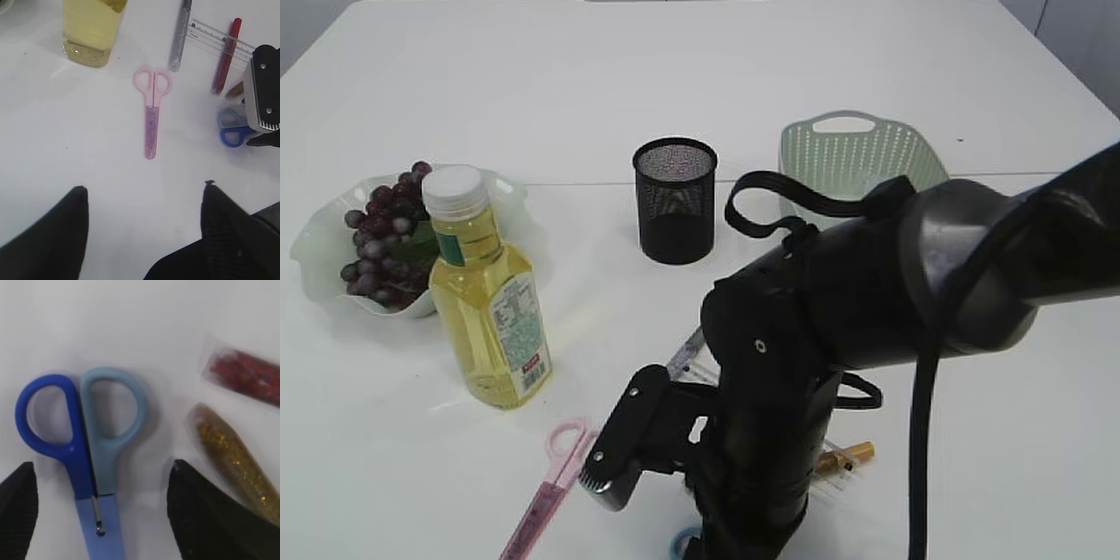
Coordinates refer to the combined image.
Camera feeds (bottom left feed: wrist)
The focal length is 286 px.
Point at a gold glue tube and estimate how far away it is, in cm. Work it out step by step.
Location: (237, 466)
Opposite edges: (225, 480), (254, 459)
Size in the image = sqrt((254 - 225)^2 + (480 - 459)^2) = 36 px
True size ≈ 1.4 cm
Depth = focal length * true size / size in the image = 286 * 1.4 / 36 = 11.1 cm
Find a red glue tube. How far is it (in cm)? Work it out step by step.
Location: (251, 376)
Opposite edges: (243, 394), (257, 357)
Size in the image = sqrt((257 - 243)^2 + (394 - 357)^2) = 40 px
True size ≈ 1.4 cm
Depth = focal length * true size / size in the image = 286 * 1.4 / 40 = 10.0 cm
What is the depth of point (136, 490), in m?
0.13
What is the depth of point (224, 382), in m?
0.11
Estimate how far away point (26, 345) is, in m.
0.12
